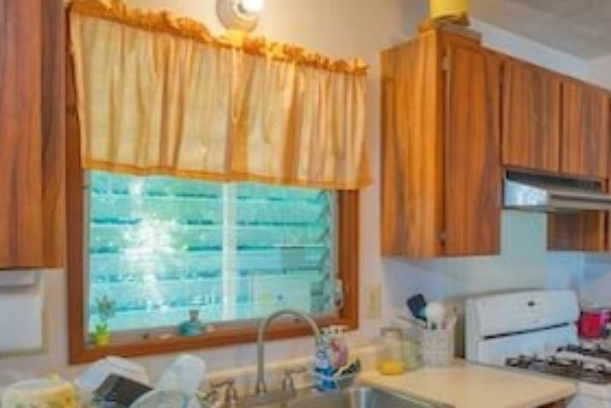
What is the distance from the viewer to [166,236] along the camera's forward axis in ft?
6.45

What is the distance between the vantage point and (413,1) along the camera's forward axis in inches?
96.4

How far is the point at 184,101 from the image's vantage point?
6.17ft

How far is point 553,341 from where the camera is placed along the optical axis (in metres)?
2.56

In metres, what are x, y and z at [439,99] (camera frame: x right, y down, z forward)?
(0.52, -0.39, 2.11)

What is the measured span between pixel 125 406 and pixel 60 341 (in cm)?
48

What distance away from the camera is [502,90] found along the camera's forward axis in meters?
2.27

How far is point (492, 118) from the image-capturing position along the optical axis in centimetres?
223

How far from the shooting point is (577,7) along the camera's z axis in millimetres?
2440

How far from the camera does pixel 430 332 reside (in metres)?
2.27

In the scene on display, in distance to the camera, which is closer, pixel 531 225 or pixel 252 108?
pixel 252 108

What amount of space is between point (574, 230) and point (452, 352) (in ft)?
3.73

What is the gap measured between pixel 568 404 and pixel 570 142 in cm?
123

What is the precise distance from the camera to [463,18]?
215 cm

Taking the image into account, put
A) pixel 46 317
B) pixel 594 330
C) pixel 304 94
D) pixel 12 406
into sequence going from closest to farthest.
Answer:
pixel 12 406 < pixel 46 317 < pixel 304 94 < pixel 594 330

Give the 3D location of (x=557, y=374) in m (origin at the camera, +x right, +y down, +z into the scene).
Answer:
(1.00, 0.67, 2.05)

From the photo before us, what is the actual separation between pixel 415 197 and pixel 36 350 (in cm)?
134

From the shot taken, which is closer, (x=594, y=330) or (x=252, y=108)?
(x=252, y=108)

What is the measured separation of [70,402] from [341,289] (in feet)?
3.81

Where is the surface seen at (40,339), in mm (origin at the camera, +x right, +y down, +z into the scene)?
(-634, 339, 1479)

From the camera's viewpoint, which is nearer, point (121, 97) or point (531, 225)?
point (121, 97)

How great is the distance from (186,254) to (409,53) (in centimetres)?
113

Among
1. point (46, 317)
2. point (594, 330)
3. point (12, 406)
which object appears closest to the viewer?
point (12, 406)
